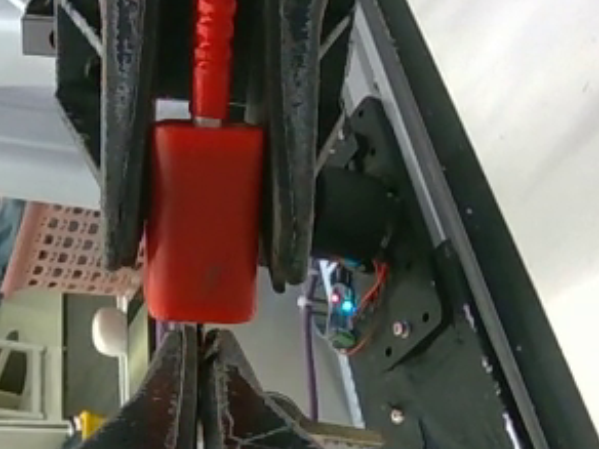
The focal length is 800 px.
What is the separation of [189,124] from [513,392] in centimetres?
35.4

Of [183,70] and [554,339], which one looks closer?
[183,70]

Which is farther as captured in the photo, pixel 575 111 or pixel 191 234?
pixel 575 111

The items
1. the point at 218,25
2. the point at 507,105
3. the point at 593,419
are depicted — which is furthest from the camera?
the point at 507,105

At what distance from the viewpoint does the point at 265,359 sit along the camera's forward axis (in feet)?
2.213

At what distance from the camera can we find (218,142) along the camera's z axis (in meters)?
0.116

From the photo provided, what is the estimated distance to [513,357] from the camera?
1.441ft

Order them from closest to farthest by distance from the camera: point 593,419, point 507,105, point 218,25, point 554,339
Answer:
point 218,25, point 593,419, point 554,339, point 507,105

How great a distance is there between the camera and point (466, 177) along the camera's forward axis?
1.641 ft

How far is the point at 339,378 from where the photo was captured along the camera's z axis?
1.863 ft

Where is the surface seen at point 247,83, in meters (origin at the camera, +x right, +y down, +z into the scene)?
(-0.008, -0.022, 0.127)

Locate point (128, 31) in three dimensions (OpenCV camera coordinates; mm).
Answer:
(-26, -29, 121)

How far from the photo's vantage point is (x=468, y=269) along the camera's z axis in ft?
1.570

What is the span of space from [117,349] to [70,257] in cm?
15.1

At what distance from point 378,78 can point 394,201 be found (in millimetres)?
120

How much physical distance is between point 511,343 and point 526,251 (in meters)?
0.050

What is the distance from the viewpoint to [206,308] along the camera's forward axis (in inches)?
4.81

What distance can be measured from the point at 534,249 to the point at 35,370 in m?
4.373

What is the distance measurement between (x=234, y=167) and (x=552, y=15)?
0.390m

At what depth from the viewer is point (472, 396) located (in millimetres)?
448

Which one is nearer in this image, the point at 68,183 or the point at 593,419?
the point at 593,419

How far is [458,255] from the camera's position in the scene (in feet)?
1.598

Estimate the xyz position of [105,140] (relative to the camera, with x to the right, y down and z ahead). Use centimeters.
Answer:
(-2.9, -1.2, 11.7)
